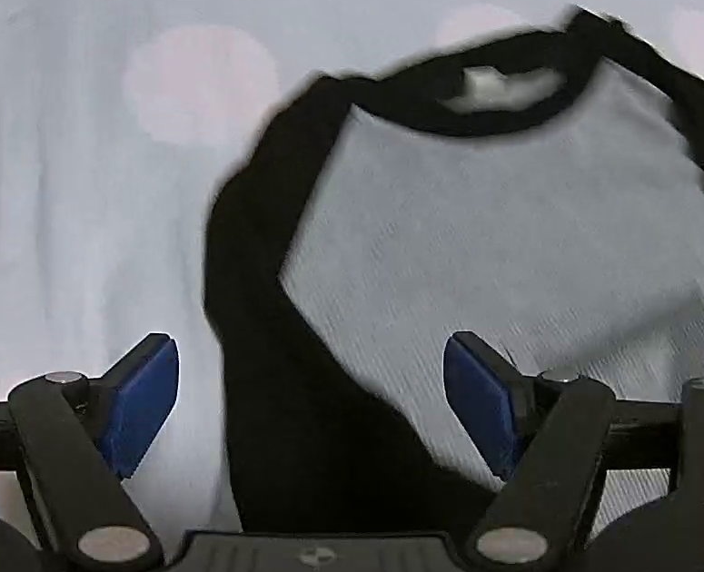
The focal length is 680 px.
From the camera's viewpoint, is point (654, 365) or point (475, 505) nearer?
point (475, 505)

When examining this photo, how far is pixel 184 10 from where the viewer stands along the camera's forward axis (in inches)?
11.87

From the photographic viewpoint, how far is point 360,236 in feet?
0.862

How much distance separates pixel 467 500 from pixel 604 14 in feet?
0.901

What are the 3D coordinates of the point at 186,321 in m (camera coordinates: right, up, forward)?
(-0.059, -0.014, 0.239)

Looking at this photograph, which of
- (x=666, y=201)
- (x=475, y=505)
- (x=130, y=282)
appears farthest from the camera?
(x=666, y=201)

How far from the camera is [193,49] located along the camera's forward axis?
0.291 m

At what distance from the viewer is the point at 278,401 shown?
0.712 ft

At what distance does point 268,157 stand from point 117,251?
6.9 cm

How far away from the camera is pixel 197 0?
0.305 m

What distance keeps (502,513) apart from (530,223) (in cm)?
21.7

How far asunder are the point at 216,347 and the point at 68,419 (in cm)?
14.8

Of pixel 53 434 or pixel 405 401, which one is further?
pixel 405 401

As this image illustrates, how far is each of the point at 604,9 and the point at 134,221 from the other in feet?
0.912

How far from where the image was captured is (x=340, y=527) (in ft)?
0.665

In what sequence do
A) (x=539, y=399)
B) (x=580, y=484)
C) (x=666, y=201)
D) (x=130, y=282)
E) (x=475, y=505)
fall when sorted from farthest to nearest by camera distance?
(x=666, y=201), (x=130, y=282), (x=475, y=505), (x=539, y=399), (x=580, y=484)

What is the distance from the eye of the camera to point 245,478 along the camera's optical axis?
206 millimetres

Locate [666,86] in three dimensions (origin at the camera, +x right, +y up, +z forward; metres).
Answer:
(0.157, 0.093, 0.300)

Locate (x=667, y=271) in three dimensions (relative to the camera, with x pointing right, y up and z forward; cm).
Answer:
(13.6, 0.2, 27.0)

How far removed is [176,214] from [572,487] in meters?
0.211

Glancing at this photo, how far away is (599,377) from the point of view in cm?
24.6

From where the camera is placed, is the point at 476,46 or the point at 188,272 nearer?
the point at 188,272

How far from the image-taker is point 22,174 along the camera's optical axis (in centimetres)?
25.3
